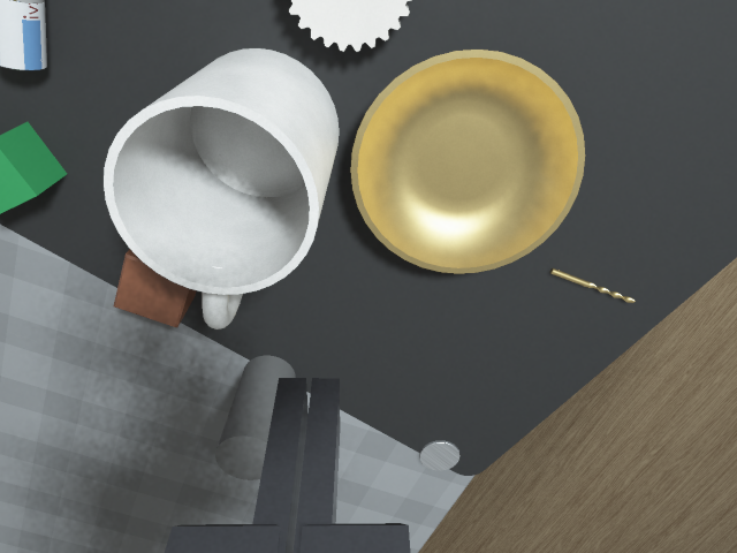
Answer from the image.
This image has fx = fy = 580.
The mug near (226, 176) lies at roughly 10.9 inches from the camera.
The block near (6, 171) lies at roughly 10.0 inches from the camera.
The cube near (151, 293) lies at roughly 11.0 inches from the camera.
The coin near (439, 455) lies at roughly 14.5 inches from the camera.
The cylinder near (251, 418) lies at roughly 11.5 inches from the camera.
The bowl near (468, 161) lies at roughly 10.6 inches from the camera.
